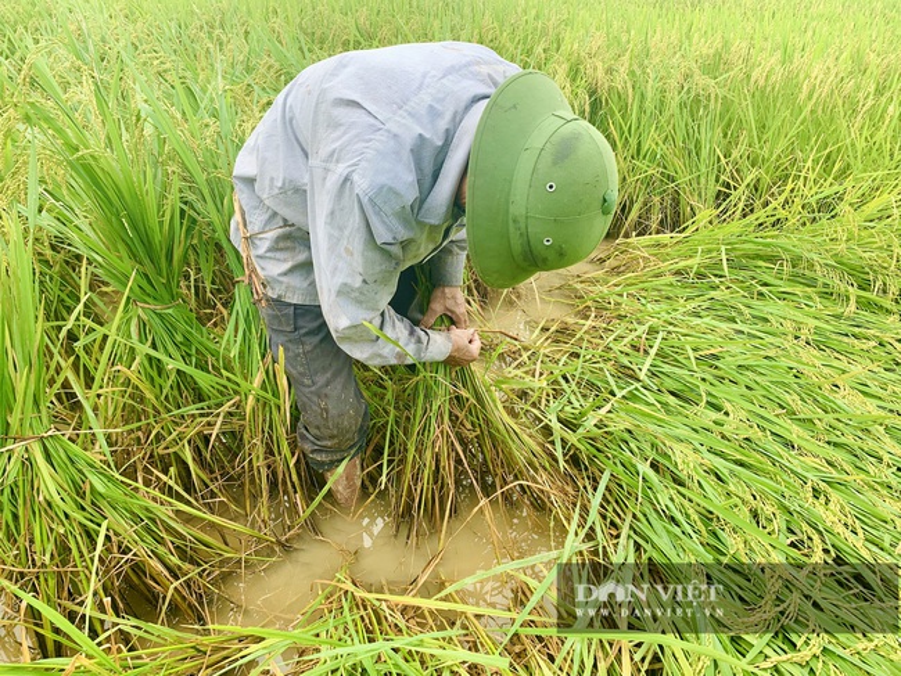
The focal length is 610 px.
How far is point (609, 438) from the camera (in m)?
1.329
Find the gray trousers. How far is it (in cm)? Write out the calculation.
Pixel: (325, 377)
Opposite edges: (316, 305), (327, 470)
Size in pixels = sqrt((327 - 316)^2 + (470 - 305)^2) = 165 px
Physical size: about 33.6 cm
Depth = focal length * physical size / size in pixels = 610 * 33.6 / 165 = 124.2 cm
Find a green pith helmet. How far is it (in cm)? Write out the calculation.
Pixel: (535, 184)
Opposite edges: (524, 279), (544, 76)
Size in pixels = sqrt((544 - 524)^2 + (279 - 76)^2) = 204 px
Physical size: about 29.6 cm
Depth = focal length * physical size / size in pixels = 610 * 29.6 / 204 = 88.5 cm
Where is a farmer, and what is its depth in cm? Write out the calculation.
Pixel: (402, 214)
Opposite edges: (286, 367), (527, 72)
Size in pixels = sqrt((527 - 286)^2 + (367 - 72)^2) = 381 px
Physical size: about 59.8 cm
Depth = focal length * physical size / size in pixels = 610 * 59.8 / 381 = 95.7 cm
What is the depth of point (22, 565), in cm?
103.8
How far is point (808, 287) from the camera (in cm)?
168.9
